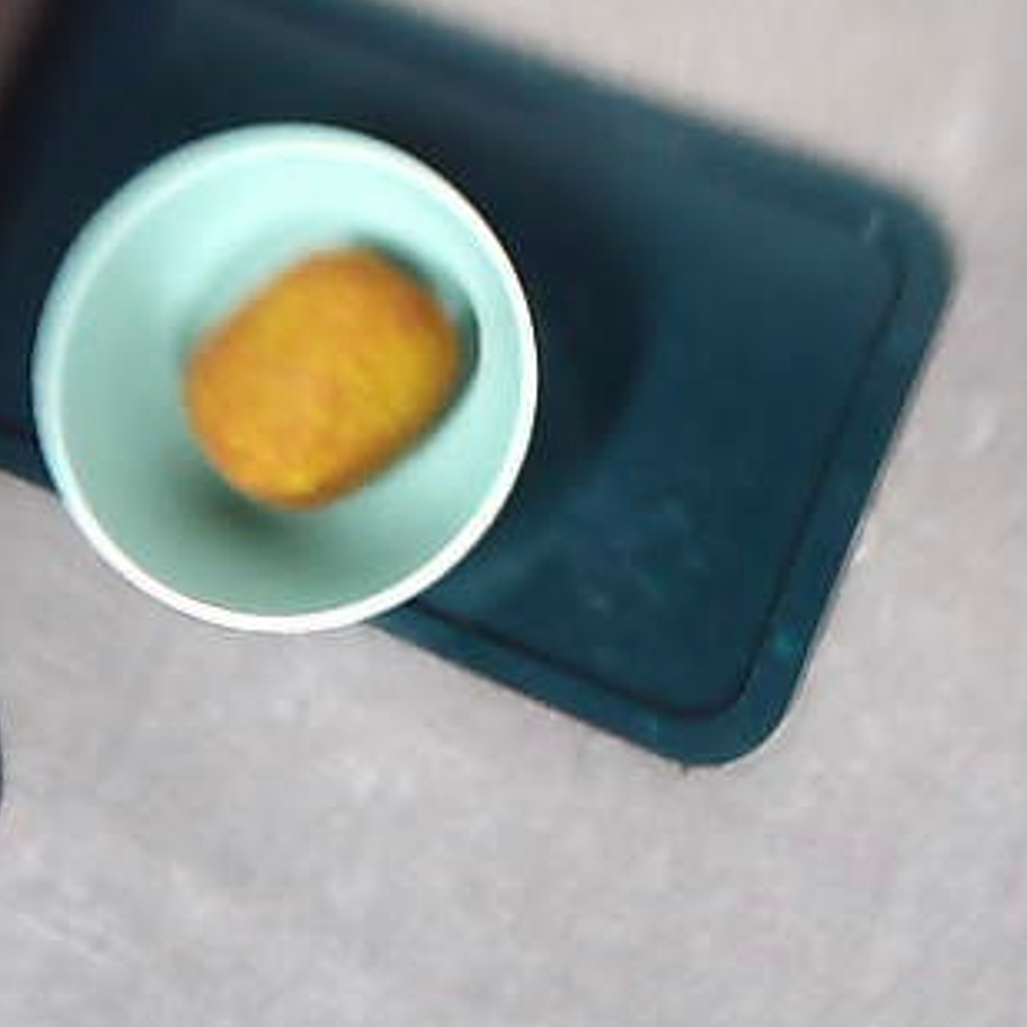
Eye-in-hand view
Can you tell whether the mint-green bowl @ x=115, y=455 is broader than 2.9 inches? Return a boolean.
true
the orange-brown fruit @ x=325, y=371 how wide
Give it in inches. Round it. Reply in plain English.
In reality, the orange-brown fruit @ x=325, y=371 is 3 inches wide.
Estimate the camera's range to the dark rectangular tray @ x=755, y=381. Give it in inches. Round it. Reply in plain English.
Along the camera's viewing axis, the dark rectangular tray @ x=755, y=381 is 16 inches out.
